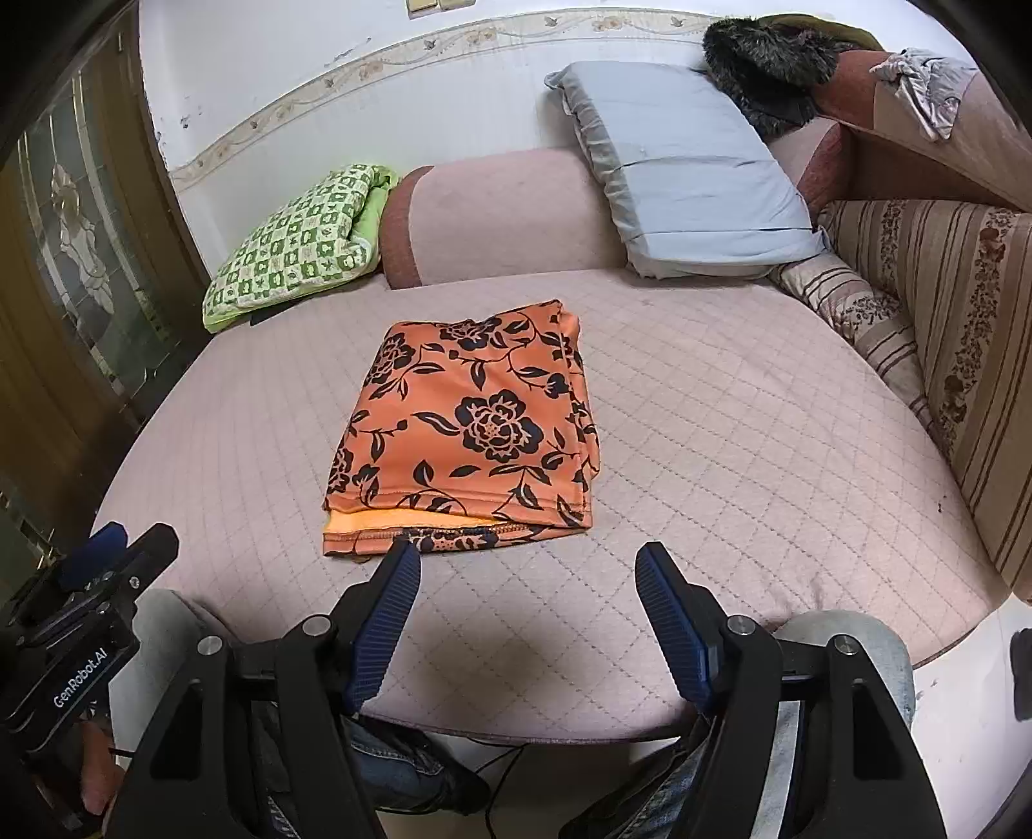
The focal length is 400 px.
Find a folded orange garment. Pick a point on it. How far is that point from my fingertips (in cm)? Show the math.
Where the fingertips would meet: pixel (522, 550), depth: about 12.9 cm
Folded orange garment: pixel (465, 425), depth: about 36.3 cm
Forward = object depth - fingertip depth = 36.3 - 12.9 = 23.4 cm
Right of the fingertips: about -5.0 cm
Down from the fingertips: about -5.1 cm
Distance = sqrt(forward^2 + right^2 + down^2) = sqrt(23.4^2 + (-5.0)^2 + (-5.1)^2) = 24.5 cm
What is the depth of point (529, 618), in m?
0.284
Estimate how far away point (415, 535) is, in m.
0.301
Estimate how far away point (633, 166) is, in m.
0.506
